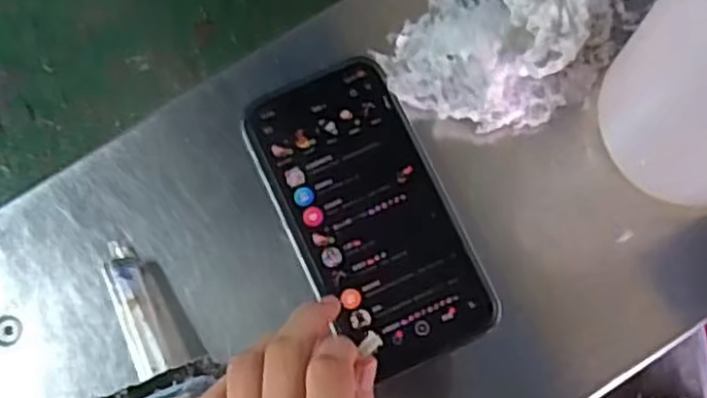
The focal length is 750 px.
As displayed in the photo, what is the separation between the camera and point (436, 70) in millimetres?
377

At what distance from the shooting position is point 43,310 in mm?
365

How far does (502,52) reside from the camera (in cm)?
36.5

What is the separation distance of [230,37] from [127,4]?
6.2 cm

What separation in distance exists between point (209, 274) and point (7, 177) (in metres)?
0.134

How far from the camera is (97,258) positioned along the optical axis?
1.203ft

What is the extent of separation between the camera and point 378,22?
39.7 centimetres

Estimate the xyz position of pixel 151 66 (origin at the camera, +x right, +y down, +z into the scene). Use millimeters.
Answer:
(-110, -71, 422)

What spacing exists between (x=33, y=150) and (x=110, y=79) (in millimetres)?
57

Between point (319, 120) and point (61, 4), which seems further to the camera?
point (61, 4)

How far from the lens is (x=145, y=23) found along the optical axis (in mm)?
428

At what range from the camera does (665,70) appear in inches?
11.67

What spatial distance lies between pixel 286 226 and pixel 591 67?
0.567 ft

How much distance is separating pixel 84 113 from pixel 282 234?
5.49 inches

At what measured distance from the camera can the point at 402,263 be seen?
353 millimetres

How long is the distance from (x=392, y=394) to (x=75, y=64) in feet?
1.382

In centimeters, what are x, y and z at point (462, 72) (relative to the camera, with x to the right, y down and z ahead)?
(5.4, -6.0, 37.3)

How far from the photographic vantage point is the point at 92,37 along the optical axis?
42.8cm

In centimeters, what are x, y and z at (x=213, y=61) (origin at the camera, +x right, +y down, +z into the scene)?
(-7.6, -7.4, 42.2)
